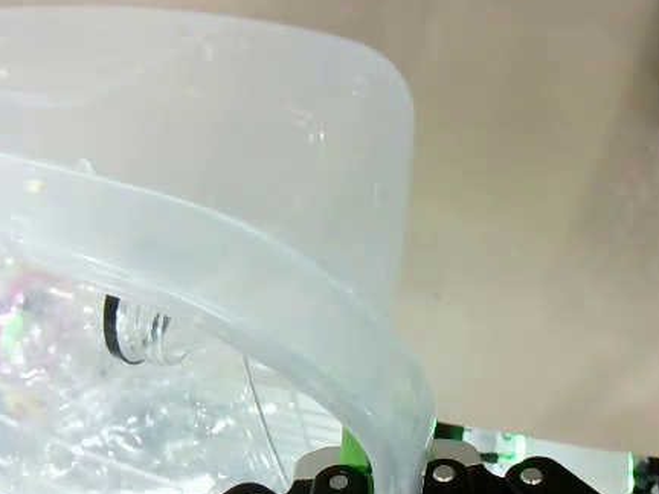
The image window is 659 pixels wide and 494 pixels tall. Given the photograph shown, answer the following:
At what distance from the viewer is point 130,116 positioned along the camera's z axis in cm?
28.2

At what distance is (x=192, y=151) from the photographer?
0.931 ft

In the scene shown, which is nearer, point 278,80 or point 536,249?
point 278,80

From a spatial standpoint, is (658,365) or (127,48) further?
(658,365)

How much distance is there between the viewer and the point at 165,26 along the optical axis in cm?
26.7

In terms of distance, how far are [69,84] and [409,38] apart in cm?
18.7

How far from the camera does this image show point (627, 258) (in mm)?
303

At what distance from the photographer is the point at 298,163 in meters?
0.277

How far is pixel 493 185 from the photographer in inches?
11.79

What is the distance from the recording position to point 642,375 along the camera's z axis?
357 millimetres

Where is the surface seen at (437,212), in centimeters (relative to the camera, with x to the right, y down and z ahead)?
(6.2, -2.0, 31.8)

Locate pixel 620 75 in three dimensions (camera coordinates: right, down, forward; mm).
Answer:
(143, -89, 242)

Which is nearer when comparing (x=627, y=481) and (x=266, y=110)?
(x=266, y=110)

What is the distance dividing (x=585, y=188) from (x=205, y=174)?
0.207m

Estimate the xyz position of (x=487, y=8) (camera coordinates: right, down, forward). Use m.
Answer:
(0.074, -0.116, 0.242)

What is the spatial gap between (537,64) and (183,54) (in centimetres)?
17.8

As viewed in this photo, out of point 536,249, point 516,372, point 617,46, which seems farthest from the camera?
point 516,372

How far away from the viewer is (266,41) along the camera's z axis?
262 mm

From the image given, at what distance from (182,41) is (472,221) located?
0.190 meters

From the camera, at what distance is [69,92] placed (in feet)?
0.931

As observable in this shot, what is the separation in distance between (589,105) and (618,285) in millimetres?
125

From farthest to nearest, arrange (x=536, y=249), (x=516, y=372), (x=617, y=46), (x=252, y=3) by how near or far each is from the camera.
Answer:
(x=516, y=372), (x=536, y=249), (x=252, y=3), (x=617, y=46)

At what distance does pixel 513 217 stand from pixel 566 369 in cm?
14.0
